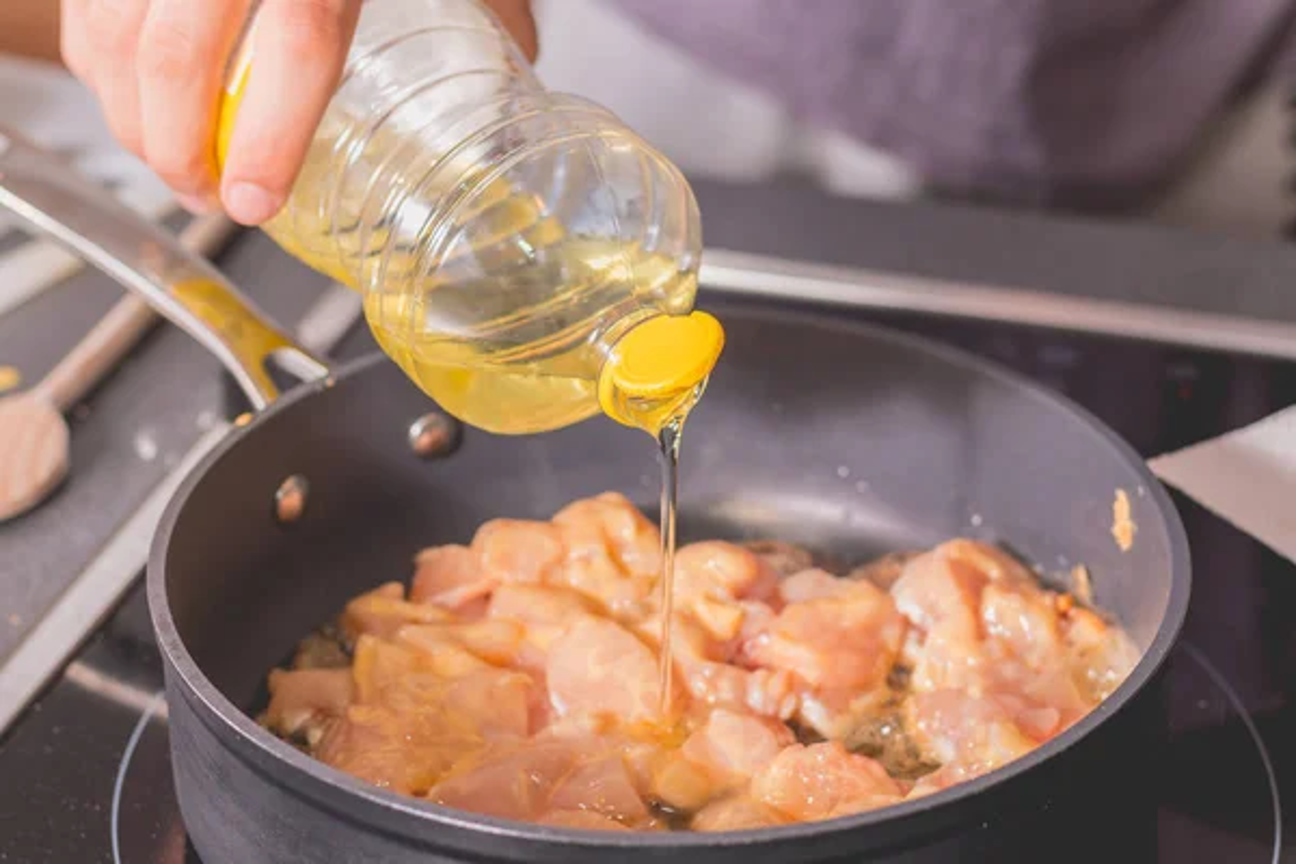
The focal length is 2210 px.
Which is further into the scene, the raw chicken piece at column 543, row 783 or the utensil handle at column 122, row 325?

I think the utensil handle.

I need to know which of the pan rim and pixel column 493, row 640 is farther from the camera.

Pixel column 493, row 640 lies farther out.

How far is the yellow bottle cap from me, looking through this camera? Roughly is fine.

The camera is 546 mm from the yellow bottle cap.

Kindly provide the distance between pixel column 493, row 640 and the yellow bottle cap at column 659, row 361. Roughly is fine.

It comes to 126 mm.

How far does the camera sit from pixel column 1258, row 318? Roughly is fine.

Looks like 772 mm.

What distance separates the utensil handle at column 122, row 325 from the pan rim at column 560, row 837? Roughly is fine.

Somewhere around 363 mm.

